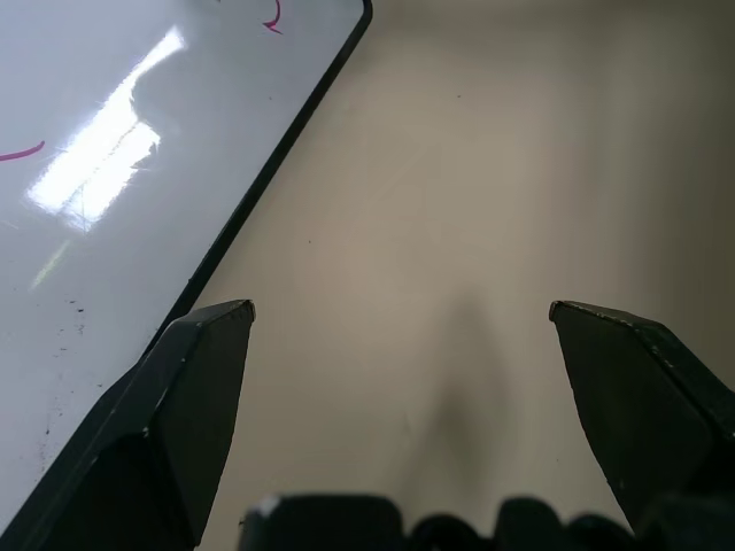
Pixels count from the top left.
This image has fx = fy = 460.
pixel (x=672, y=396) z-depth = 0.07 metres.
sensor-to-pixel (x=223, y=309) distance = 0.09 metres.
pixel (x=223, y=309) distance from pixel (x=21, y=479) = 0.07 metres.
pixel (x=426, y=411) depth estimate = 0.13 metres.
camera depth of pixel (x=288, y=251) = 0.16 metres.
